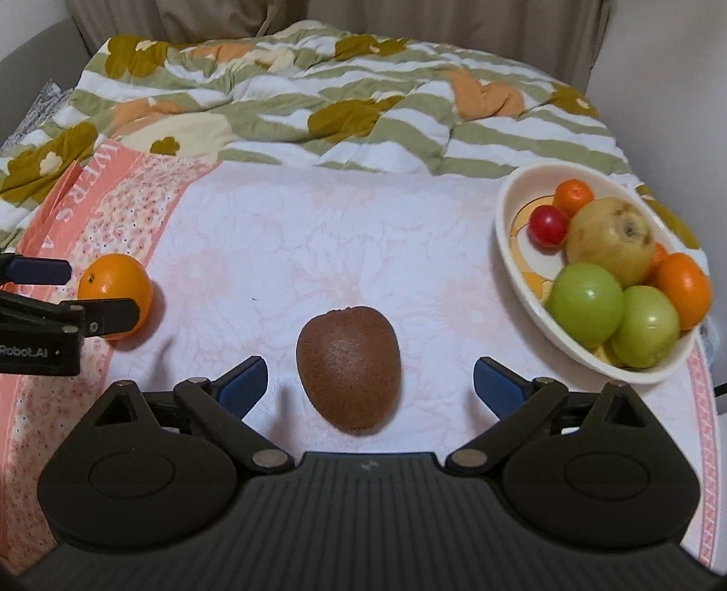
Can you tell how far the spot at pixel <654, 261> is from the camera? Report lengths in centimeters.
roughly 19.9 cm
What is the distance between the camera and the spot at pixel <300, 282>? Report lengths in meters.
roughly 0.219 m
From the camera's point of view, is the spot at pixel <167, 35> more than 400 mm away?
yes
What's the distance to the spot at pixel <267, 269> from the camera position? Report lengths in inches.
roughly 8.8 in
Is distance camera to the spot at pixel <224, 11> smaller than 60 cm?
no
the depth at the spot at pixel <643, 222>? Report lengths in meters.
roughly 0.176 m
